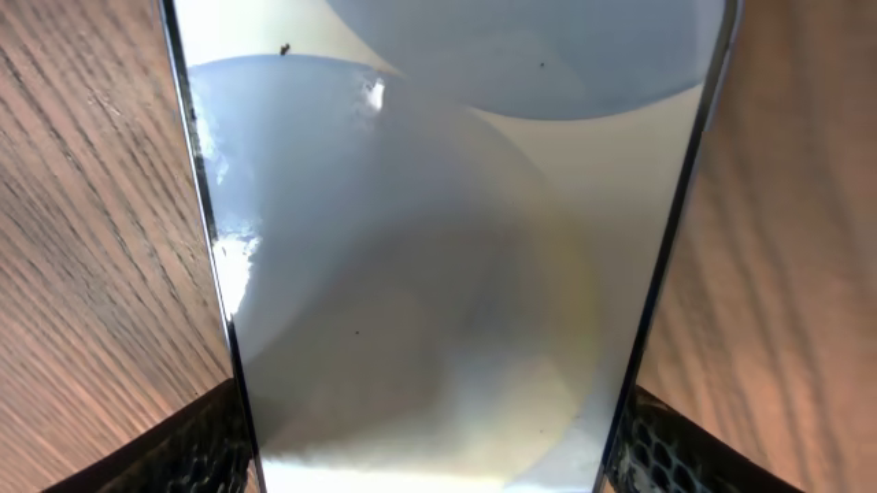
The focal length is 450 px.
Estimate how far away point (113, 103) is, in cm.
8.0
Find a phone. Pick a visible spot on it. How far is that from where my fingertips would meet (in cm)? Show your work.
Where the fingertips would meet: at (435, 404), depth ≈ 9.5 cm
Phone: at (443, 144), depth ≈ 6.7 cm
Ahead = object depth - fingertip depth = 6.7 - 9.5 = -2.8 cm
Right of the fingertips ≈ 0.1 cm
Down from the fingertips ≈ -4.9 cm
Straight-line distance = √(ahead² + right² + down²) = √((-2.8)² + 0.1² + (-4.9)²) = 5.6 cm
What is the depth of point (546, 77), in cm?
6.3
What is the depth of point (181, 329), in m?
0.105
